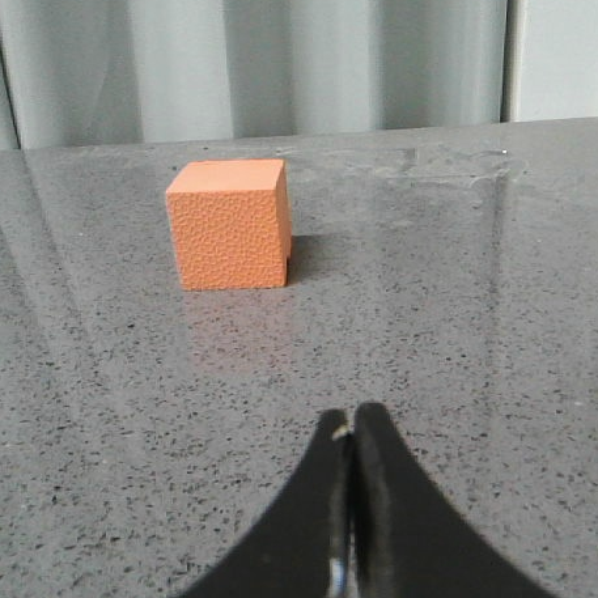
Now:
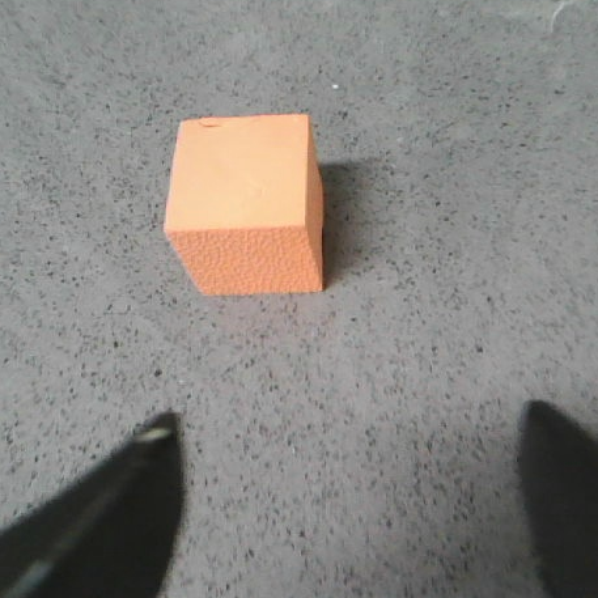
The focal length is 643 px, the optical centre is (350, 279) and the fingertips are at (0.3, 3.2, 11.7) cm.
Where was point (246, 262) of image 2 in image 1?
[224, 238]
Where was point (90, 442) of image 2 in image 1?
[58, 360]
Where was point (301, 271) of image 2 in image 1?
[268, 254]
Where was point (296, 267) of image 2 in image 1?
[264, 248]
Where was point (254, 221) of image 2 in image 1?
[235, 188]
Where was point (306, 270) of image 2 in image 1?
[272, 252]
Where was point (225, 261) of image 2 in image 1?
[207, 235]
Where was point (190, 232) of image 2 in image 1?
[184, 194]
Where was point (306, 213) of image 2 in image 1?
[276, 188]
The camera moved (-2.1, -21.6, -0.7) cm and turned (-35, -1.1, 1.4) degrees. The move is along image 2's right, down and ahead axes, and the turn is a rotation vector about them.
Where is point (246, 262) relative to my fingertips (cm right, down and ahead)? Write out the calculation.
Match in image 1: (224, 238)
Lens distortion: small
Without the rotation = (224, 238) rotated by (35, 1.1, -1.4) degrees = (197, -229)
Disparity in y = -229 - 262 = -491 px
Pixels from centre = -229 - 279 = -508 px
Depth = (focal length · move down - pixels from centre · move ahead) / disparity = (643 · (-21.6) - (-508) · (-0.7)) / (-491) = (-13888.8 - 355.6) / (-491) = -14244.4 / (-491) = 29.0 cm
Right of the camera = (x - centre x) · depth / focal length = (246 - 350) · 29.0 / 643 = -4.7 cm
Down from the camera = (y - centre y) · depth / focal length = (262 - 279) · 29.0 / 643 = -0.8 cm
From the fingertips = (right, down, depth) - fingertips = (-4.7, -0.8, 29.0) - (0.3, 3.2, 11.7) = (-5.0, -4.0, 17.3) cm
Between the fingers? no
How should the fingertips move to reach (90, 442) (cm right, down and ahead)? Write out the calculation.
Match in image 1: (58, 360)
Lens distortion: small
Without the rotation = (58, 360) rotated by (35, 1.1, -1.4) degrees = (37, -51)
Disparity in y = -51 - 442 = -493 px
Pixels from centre = -51 - 279 = -330 px
Depth = (focal length · move down - pixels from centre · move ahead) / disparity = (643 · (-21.6) - (-330) · (-0.7)) / (-493) = (-13888.8 - 231) / (-493) = -14119.8 / (-493) = 28.6 cm
Right of the camera ≈ -11.4 cm
Down from the camera ≈ 7.2 cm
From the fingertips = (right, down, depth) - fingertips = (-11.4, 7.2, 28.6) - (0.3, 3.2, 11.7) = (-11.7, 4.0, 16.9) cm
Between the fingers? no
